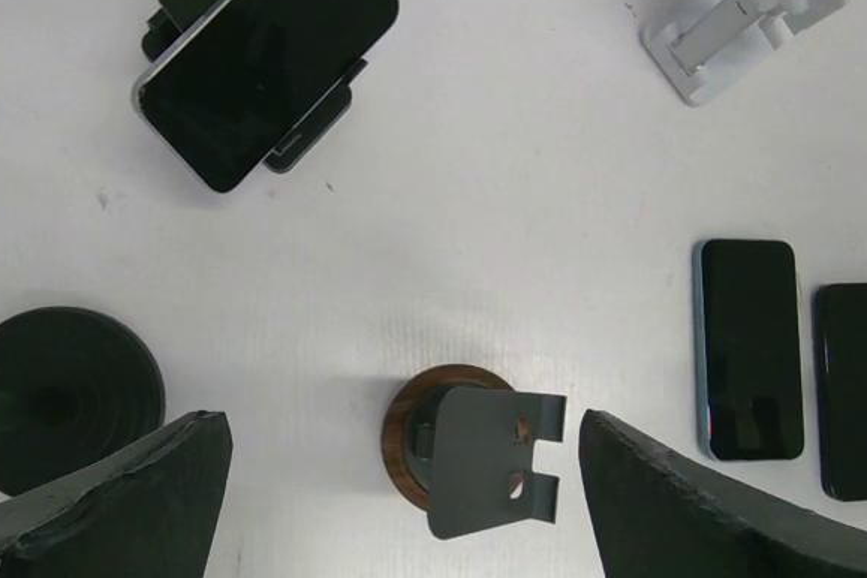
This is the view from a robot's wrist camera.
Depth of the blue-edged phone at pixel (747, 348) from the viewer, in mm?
422 millimeters.
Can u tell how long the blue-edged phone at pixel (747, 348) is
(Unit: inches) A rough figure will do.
6 inches.
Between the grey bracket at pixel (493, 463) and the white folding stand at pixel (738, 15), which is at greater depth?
The white folding stand.
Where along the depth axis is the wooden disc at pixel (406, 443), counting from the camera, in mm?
388 millimeters.
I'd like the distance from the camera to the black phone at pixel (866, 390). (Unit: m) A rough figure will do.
0.43 meters.
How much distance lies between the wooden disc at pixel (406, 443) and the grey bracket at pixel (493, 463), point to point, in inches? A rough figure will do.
3 inches.
